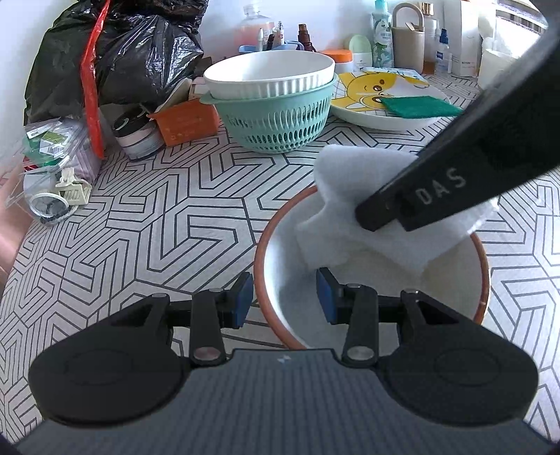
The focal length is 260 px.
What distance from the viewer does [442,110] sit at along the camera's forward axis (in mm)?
247

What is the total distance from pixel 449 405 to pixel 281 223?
0.113 m

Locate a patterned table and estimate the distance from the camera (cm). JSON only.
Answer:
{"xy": [168, 216], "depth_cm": 24.8}

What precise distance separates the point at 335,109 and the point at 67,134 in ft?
1.212

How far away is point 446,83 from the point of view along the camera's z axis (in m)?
0.444

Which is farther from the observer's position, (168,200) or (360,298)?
(168,200)

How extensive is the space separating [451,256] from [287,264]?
0.091 metres

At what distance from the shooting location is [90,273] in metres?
0.207

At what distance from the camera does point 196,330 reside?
0.230 ft

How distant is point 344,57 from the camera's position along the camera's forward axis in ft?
1.403

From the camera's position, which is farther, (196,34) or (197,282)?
(196,34)

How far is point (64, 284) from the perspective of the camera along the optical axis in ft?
0.658

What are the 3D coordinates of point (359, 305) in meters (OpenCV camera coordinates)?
(0.025, 0.030, 0.081)

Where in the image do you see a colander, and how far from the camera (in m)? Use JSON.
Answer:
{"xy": [277, 122], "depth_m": 0.238}

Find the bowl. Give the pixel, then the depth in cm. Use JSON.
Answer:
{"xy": [450, 265], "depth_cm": 11.8}

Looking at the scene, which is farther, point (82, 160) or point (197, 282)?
point (82, 160)

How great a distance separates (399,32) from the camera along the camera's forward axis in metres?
0.412

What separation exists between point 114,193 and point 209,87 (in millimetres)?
197

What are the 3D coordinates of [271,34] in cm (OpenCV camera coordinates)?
(-1.6, -25.3, 30.1)

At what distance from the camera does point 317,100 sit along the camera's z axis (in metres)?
0.235
